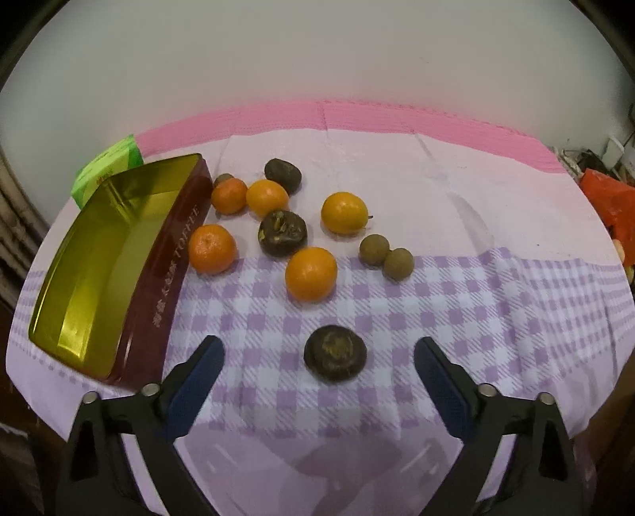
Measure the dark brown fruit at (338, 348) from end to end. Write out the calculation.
Physical span ≈ 3.7 cm
Edges: (316, 376), (353, 331)
Span in pixels = sqrt((353 - 316)^2 + (376 - 331)^2) = 58 px
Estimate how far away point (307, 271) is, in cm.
16.9
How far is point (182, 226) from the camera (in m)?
0.199
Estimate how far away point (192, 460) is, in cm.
11.4
